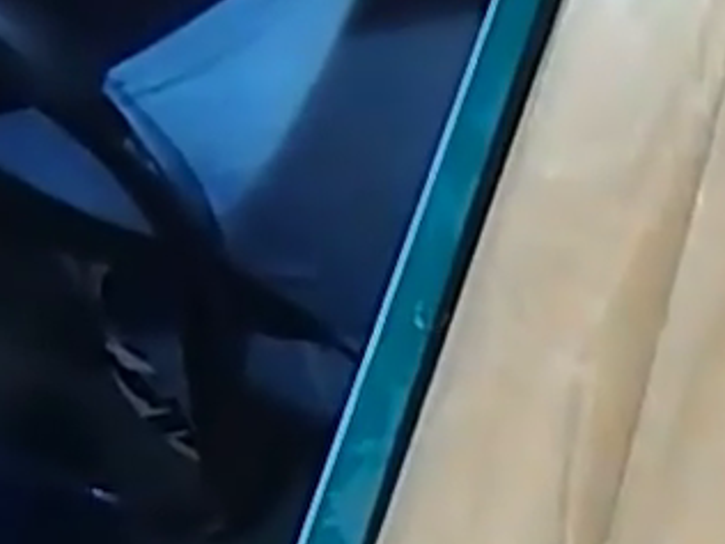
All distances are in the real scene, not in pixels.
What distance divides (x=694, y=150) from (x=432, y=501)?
123mm

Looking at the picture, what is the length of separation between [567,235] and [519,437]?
5.5 cm

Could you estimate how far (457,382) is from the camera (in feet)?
1.155

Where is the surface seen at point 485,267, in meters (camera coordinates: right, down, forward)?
(0.030, -0.001, 0.363)

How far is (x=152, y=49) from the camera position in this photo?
0.616 meters

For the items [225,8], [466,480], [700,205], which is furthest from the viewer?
[225,8]

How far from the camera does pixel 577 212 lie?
0.377 m

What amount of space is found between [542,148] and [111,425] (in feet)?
2.555

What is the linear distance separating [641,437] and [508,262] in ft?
0.175

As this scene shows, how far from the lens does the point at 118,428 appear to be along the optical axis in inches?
43.59

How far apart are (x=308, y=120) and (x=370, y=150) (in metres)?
0.031

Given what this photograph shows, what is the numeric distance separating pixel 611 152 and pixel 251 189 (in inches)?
11.55

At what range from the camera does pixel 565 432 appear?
35.7 centimetres

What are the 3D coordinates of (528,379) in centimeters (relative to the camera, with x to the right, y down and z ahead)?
(4.0, 2.6, 35.8)

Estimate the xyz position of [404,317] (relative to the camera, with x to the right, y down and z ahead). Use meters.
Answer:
(0.011, 0.012, 0.374)

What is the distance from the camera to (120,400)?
1.111 metres

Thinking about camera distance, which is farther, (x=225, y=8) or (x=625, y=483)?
(x=225, y=8)

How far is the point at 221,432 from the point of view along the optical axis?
108.9cm

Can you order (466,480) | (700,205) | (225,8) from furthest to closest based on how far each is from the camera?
(225,8)
(700,205)
(466,480)

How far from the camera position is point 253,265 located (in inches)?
26.77

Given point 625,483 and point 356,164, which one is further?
point 356,164

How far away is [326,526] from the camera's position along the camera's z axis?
0.346m

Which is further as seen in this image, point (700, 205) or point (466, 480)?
point (700, 205)
